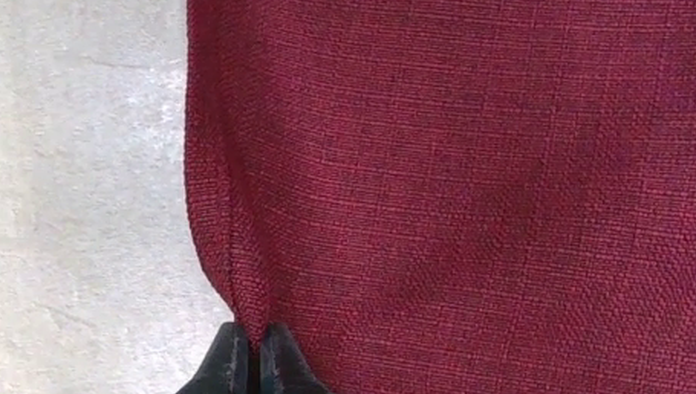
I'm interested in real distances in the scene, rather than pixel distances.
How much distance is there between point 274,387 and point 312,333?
5.9 centimetres

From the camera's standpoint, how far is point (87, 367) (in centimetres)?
17.8

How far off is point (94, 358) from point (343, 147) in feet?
0.302

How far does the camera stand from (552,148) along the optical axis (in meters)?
0.154

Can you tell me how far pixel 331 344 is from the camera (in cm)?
15.8

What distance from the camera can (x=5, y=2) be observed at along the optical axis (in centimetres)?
18.7

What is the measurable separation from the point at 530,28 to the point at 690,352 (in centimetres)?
7.7

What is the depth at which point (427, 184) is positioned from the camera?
158 millimetres

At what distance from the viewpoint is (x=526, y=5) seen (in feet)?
0.514

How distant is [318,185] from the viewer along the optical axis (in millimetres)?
161

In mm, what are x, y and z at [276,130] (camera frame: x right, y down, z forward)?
(-18, -16, 164)

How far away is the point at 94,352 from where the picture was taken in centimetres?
17.8

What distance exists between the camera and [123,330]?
0.177 metres

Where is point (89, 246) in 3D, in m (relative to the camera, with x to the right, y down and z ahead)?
(-0.073, 0.014, 0.180)

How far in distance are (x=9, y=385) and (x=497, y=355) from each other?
0.454 feet

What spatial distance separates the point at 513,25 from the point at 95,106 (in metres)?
0.109

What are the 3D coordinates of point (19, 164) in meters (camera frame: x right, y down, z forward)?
(-0.096, -0.010, 0.184)

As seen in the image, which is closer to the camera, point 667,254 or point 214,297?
point 667,254
